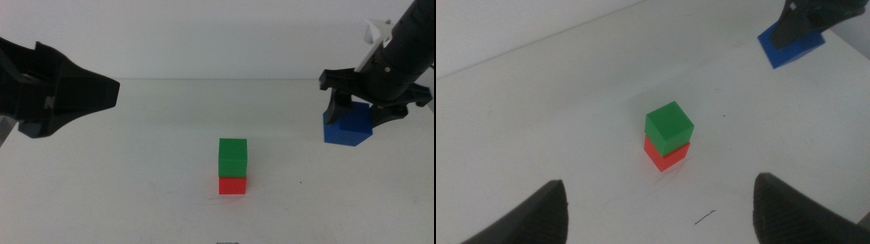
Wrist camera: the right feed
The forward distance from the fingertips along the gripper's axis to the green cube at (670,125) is twenty-nine centimetres.
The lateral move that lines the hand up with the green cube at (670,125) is two centimetres to the right.
